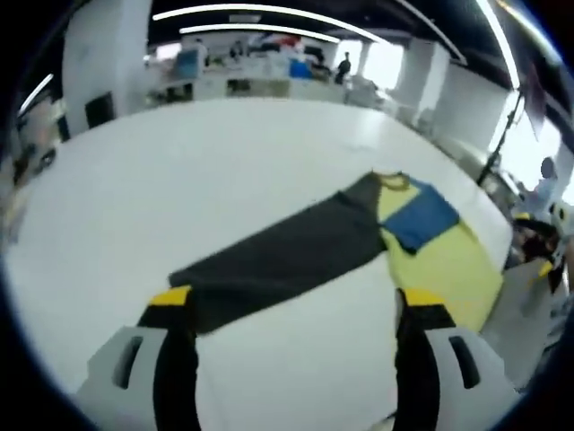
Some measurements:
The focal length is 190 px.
Is the point at [218, 109] more than 400 mm from where the picture was taken? True or false?
Answer: True
camera to the point at [261, 339] distance pls
Answer: The depth of the point at [261, 339] is 169 mm.
Point to a desk, then give the depth in millimetres. It may not be in the frame, in which case answer N/A.
Answer: [179, 180], 330 mm
